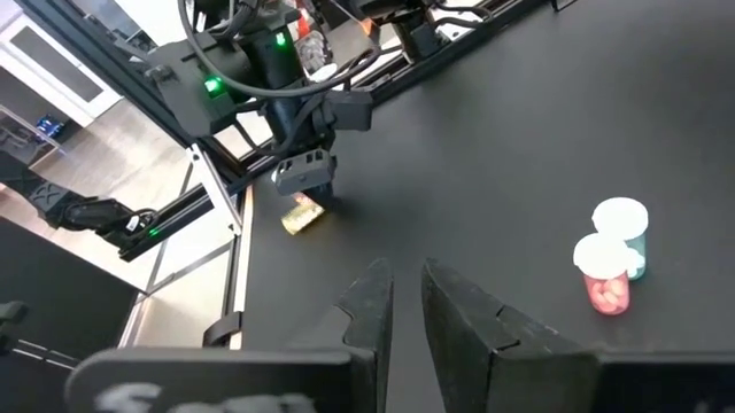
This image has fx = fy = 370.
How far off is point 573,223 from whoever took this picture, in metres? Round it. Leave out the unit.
0.29
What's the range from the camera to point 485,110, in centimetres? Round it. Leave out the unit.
43
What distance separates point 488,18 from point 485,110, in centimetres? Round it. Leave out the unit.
18
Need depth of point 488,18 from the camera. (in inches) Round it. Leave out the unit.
20
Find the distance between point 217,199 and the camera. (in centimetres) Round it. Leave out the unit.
55
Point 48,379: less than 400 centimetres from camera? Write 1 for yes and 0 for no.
1
